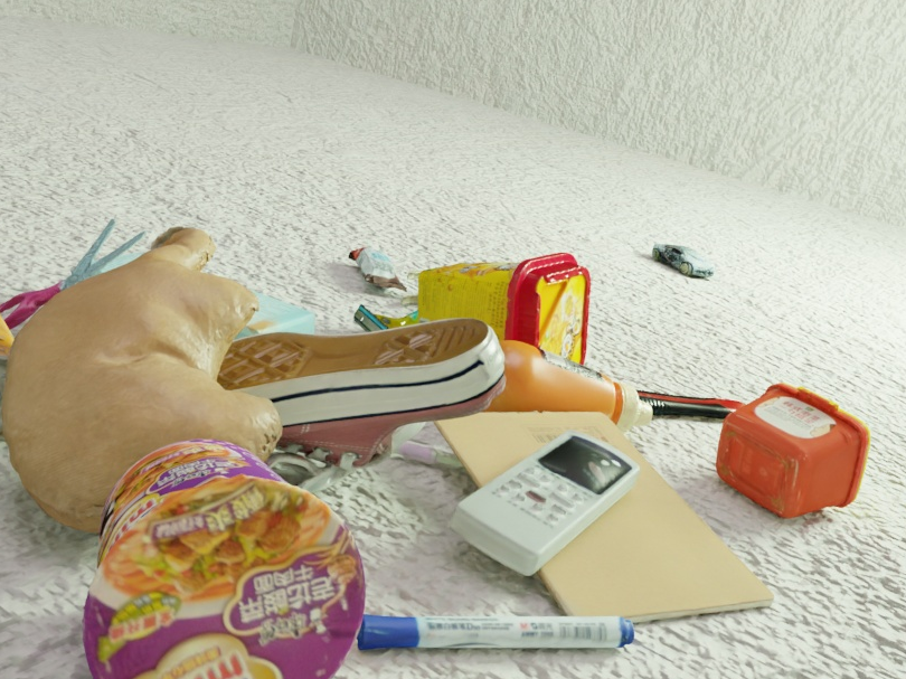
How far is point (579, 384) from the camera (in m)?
0.759
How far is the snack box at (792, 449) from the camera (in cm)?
75.9
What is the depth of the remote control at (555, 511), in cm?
62.3
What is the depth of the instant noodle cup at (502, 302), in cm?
87.7
